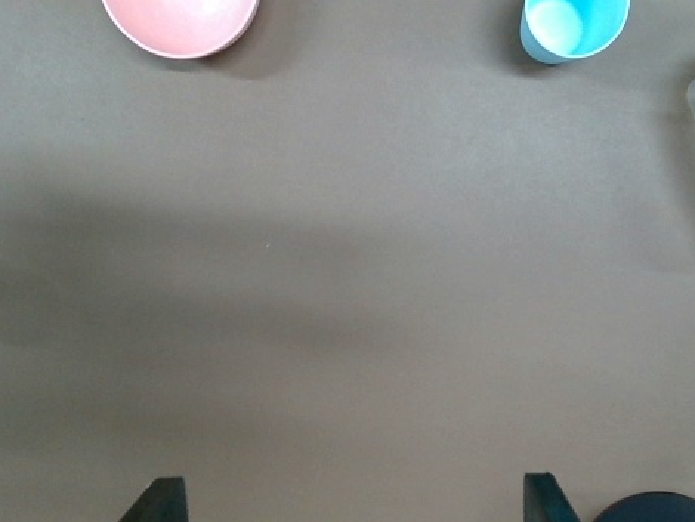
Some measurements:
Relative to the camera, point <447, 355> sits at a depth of 0.54m.
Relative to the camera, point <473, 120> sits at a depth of 0.50m.
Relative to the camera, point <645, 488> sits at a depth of 0.54m.
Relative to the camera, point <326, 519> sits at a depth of 0.59m.
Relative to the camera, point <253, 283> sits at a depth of 0.55m.
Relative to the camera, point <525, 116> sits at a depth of 0.50m.
